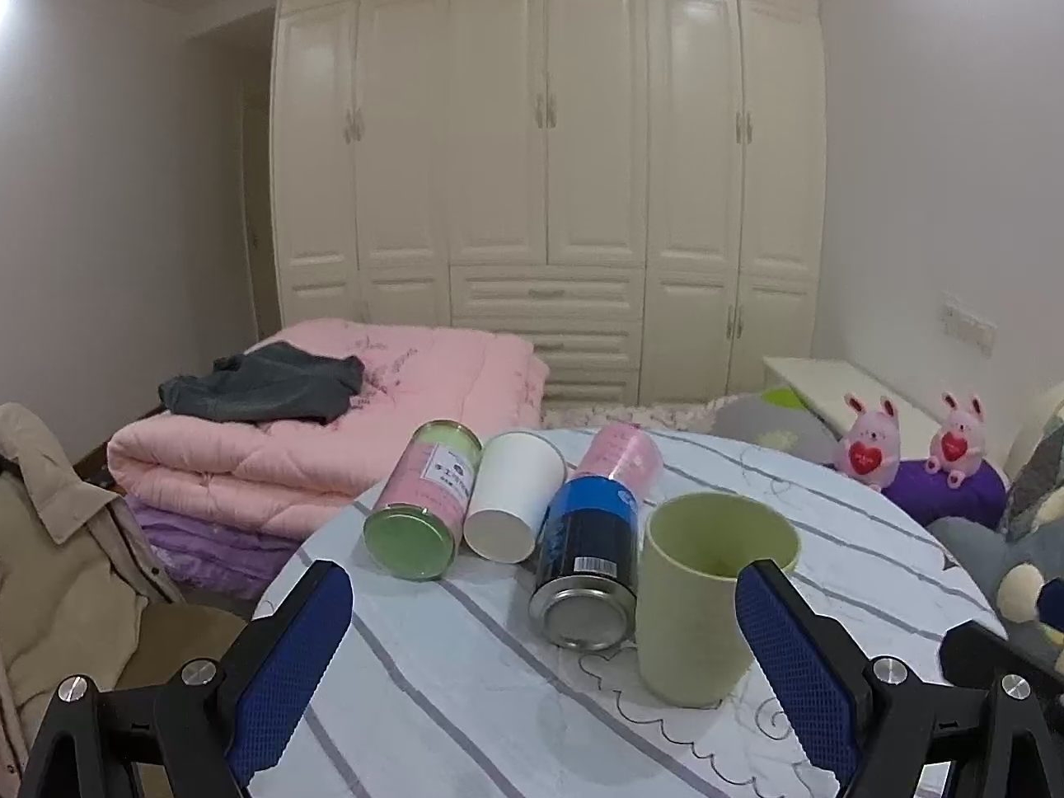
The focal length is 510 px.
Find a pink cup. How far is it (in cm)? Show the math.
Pixel: (622, 451)
Endpoints: (589, 446), (653, 482)
Size in the image = sqrt((653 - 589)^2 + (482 - 446)^2) = 73 px
Actual size ≈ 6.0 cm
Distance = focal length * actual size / size in the image = 510 * 6.0 / 73 = 41.9 cm
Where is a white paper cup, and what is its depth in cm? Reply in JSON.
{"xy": [511, 496], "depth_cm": 35.4}
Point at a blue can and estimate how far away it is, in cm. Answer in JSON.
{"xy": [585, 566], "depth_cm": 27.4}
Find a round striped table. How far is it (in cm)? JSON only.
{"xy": [486, 748], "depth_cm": 21.9}
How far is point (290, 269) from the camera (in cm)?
199.1
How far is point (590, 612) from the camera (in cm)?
27.1
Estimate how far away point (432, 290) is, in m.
2.024
